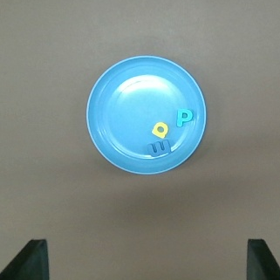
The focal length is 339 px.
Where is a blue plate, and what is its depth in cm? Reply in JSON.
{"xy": [119, 107], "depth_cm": 57.5}
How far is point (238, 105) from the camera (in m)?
0.58
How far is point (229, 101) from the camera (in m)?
0.58
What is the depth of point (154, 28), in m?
0.57
